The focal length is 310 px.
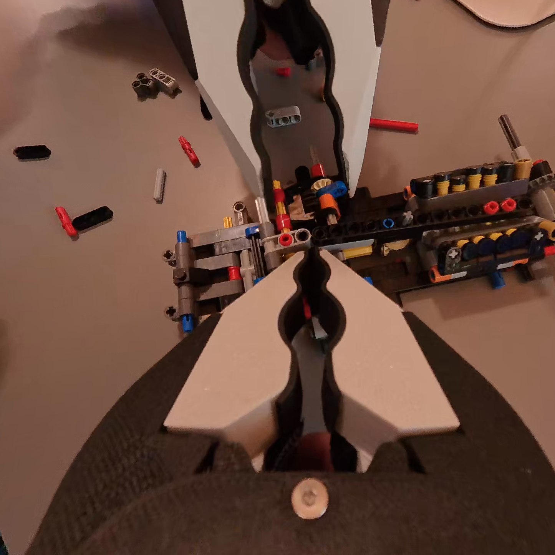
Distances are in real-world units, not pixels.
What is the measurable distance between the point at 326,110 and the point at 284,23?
72 mm

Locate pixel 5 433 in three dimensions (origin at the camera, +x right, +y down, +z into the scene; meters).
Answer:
(-0.132, 0.078, 0.169)

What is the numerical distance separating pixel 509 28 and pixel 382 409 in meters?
0.305

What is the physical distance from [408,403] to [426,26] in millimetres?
291

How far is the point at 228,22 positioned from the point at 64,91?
0.197 meters

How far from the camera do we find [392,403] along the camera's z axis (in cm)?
6.5

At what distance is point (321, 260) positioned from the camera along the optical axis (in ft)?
0.398

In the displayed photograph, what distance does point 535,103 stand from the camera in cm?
18.9

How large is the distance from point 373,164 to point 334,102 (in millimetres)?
68

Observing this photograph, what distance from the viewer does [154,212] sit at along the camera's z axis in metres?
0.207

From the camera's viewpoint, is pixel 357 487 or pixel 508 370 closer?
pixel 357 487

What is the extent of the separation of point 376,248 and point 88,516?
0.141 m

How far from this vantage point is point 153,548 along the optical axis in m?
0.046

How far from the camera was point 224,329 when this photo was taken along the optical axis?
0.090 metres

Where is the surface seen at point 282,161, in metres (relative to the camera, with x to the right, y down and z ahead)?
(0.006, -0.075, 0.205)

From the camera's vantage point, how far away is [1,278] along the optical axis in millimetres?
206

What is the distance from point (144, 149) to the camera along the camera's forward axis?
0.748ft

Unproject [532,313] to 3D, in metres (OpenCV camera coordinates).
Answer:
(0.132, 0.019, 0.143)

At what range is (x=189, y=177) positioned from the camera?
0.698 ft
